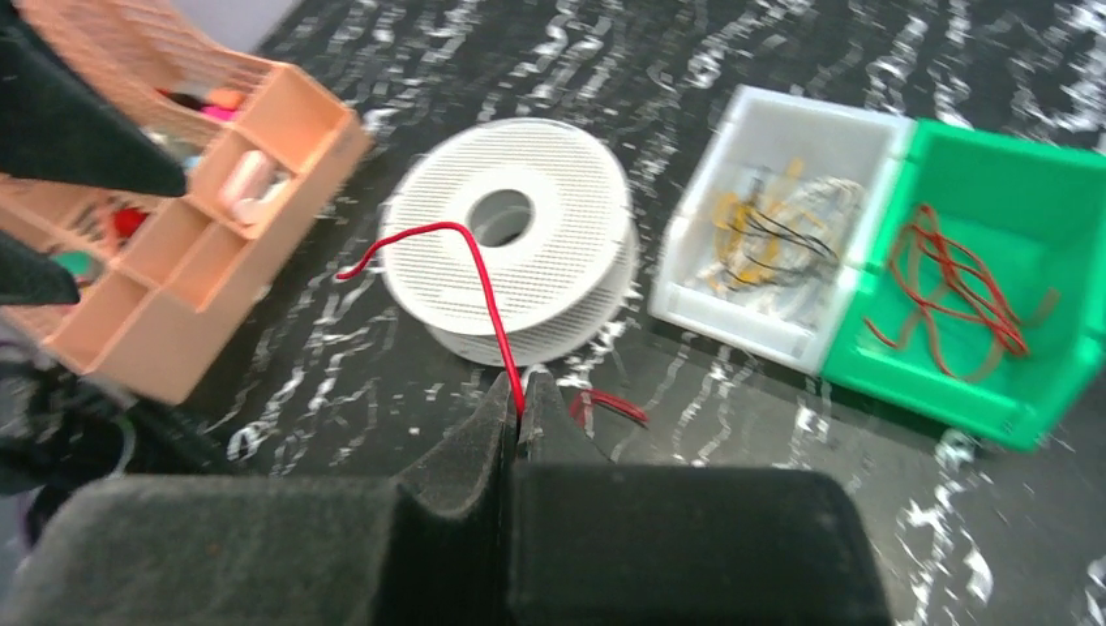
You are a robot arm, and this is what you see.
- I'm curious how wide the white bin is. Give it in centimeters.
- approx. 12.1 cm
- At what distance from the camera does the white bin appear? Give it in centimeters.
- approx. 40.6 cm
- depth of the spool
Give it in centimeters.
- approx. 44.8 cm
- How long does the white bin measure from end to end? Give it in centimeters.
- approx. 18.5 cm
